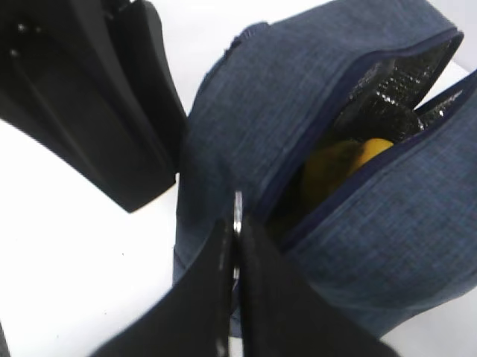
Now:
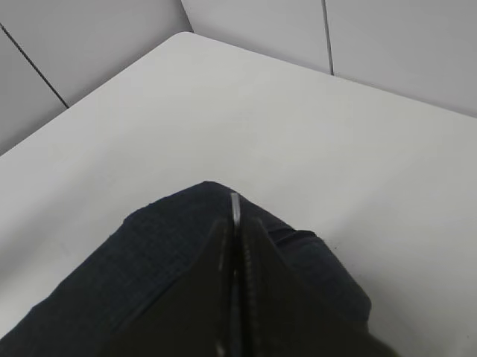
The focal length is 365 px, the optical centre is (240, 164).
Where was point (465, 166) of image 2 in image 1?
out of view
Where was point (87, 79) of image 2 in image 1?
out of view
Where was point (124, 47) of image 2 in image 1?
out of view
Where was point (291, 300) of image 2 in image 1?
on the gripper
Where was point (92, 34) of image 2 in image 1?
out of view
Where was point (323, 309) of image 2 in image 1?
on the gripper
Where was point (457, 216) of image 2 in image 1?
out of view
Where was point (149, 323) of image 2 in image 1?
on the gripper
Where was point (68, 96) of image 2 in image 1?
out of view
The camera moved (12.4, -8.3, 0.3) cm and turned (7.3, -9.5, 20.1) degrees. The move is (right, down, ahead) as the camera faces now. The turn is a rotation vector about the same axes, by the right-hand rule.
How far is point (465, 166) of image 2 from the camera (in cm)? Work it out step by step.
Match in image 1: out of view, so can't triangulate
Estimated depth ≈ 35.8 cm
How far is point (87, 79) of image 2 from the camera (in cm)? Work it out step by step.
Match in image 1: out of view, so can't triangulate
Estimated depth ≈ 72.2 cm
